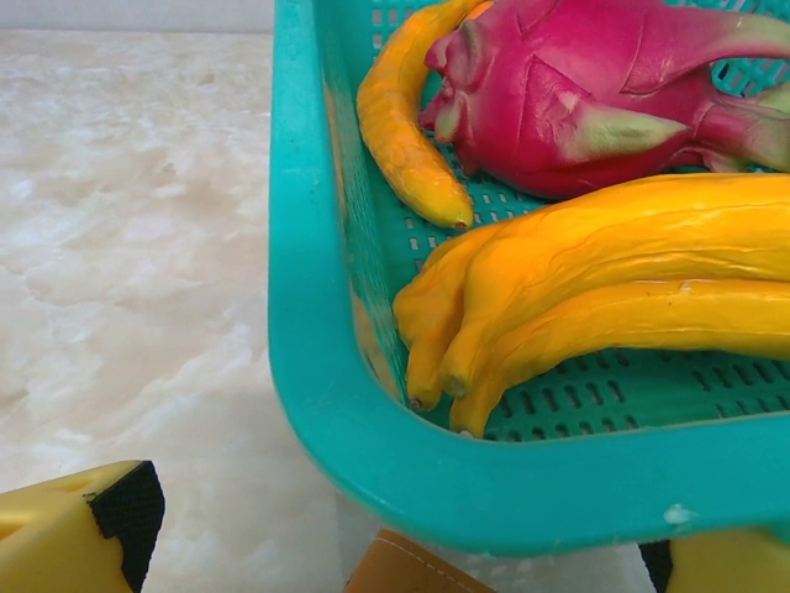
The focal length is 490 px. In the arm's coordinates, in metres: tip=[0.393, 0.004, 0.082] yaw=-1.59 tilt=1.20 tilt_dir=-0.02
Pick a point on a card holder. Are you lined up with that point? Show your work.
Card holder: at (414, 570)
Spot straight below the gripper: (398, 485)
Error right in the picture ≈ 0.005 m
Error up in the picture ≈ -0.001 m
Picture right, in the arm's axes = (cos(yaw), sin(yaw)) = (cos(-1.59), sin(-1.59)) = (-0.019, -1.000)
Picture up, in the arm's axes = (-sin(yaw), cos(yaw)) = (1.000, -0.019)
Move = error right × picture right + error up × picture up = 0.005 × (-0.019, -1.000) + (-0.001) × (1.000, -0.019) = (-0.001, -0.005) m
New position = tip + move = (0.393, 0.004) + (-0.001, -0.005) = (0.392, -0.001) m
Length of the move = √((-0.001)² + (-0.005)²) = 0.005 m
Lined up (within 0.02 m)? 0.005 < 0.02, so yes
